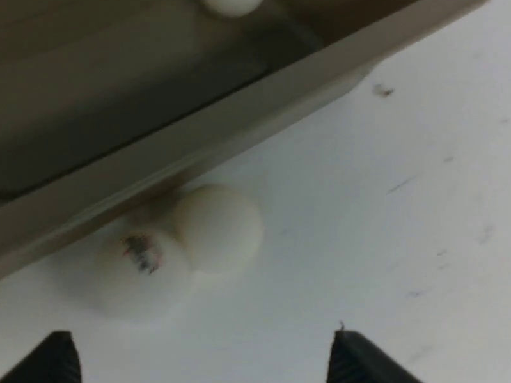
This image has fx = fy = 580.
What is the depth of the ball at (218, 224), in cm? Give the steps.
Actual span ≈ 3.8 cm
Edge pixels: (201, 187), (239, 267)
Span in pixels = √((239 − 201)² + (267 − 187)²) = 89 px
Distance from the camera = focal length × actual span ÷ span in pixels = 580 × 3.8 ÷ 89 = 24.8 cm
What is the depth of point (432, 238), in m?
0.29
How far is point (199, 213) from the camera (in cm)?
24.1
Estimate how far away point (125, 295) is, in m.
0.22
